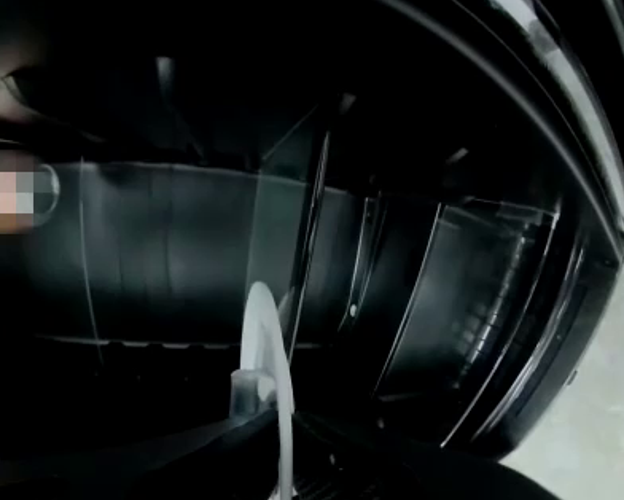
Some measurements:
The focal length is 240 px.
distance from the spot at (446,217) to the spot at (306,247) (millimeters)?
Approximately 241 mm.

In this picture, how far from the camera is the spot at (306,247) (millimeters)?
Approximately 100 mm.

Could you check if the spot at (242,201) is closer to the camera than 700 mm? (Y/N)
Y.

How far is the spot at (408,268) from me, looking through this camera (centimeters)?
Approximately 30.3 cm.

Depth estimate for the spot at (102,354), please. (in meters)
Approximately 0.259 m.

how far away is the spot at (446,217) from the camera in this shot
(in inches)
Approximately 10.8 in.

